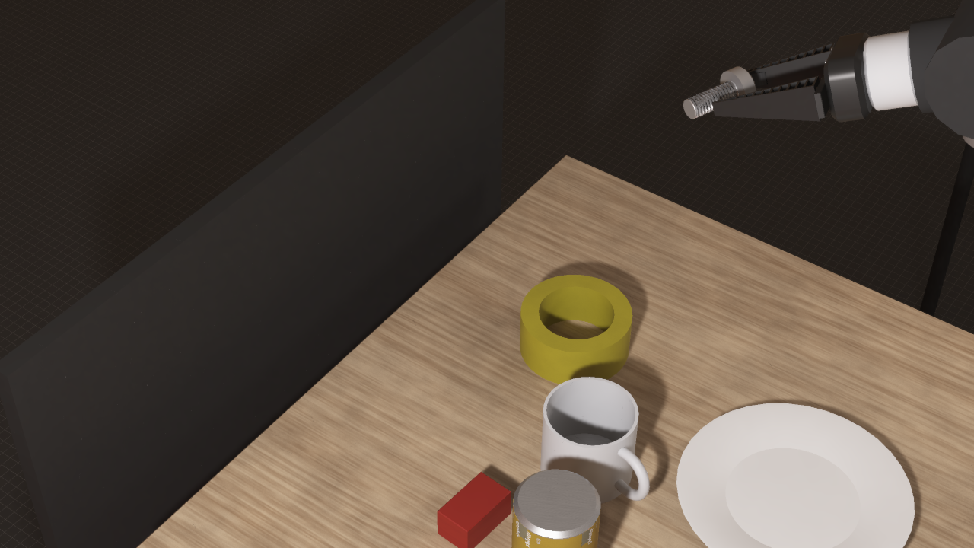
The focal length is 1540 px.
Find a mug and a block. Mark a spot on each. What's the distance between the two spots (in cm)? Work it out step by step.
Mug: at (593, 424), depth: about 147.9 cm
Block: at (474, 511), depth: about 138.1 cm
Difference across the image: about 13.3 cm
Depth difference = 147.9 - 138.1 = 9.8 cm
Distance = sqrt(difference across the image^2 + depth difference^2) = sqrt(13.3^2 + 9.8^2) = 16.5 cm
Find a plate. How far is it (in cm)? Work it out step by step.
Position in the image: (793, 482)
Edges: (677, 475), (905, 475)
Size in pixels = 905 - 677 = 228 px
True size: about 21.3 cm
Depth = focal length * true size / size in pixels = 1540 * 21.3 / 228 = 143.9 cm
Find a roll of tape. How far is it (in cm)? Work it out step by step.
Position in the image: (580, 306)
Edges: (520, 329), (631, 329)
Size in pixels = 631 - 520 = 111 px
True size: about 11.0 cm
Depth = focal length * true size / size in pixels = 1540 * 11.0 / 111 = 152.6 cm
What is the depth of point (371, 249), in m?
1.726
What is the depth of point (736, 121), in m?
3.401
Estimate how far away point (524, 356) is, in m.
1.560
